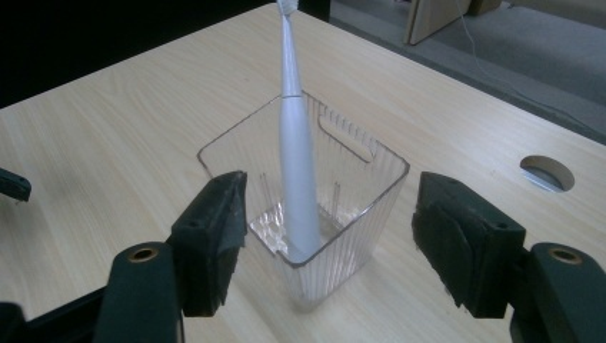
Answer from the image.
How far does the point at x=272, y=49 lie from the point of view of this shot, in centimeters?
approximately 49.3 cm

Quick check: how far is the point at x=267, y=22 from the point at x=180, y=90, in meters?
approximately 0.223 m

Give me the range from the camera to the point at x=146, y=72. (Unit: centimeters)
approximately 46.5 cm

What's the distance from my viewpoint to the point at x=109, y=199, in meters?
approximately 0.317 m

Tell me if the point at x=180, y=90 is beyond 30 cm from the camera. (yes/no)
yes

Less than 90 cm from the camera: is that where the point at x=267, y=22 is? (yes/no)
yes

